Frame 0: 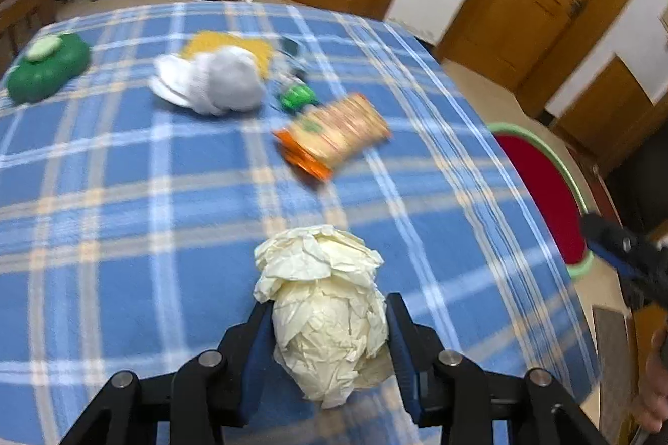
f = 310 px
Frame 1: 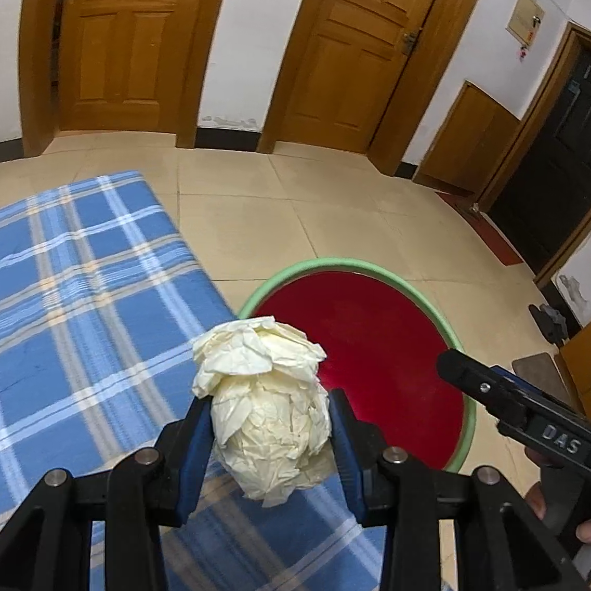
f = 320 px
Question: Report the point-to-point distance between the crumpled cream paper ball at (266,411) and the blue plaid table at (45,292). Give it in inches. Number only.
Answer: 8.1

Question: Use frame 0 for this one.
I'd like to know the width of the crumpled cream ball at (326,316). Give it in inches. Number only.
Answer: 1.6

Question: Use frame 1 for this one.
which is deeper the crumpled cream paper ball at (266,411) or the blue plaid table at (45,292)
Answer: blue plaid table

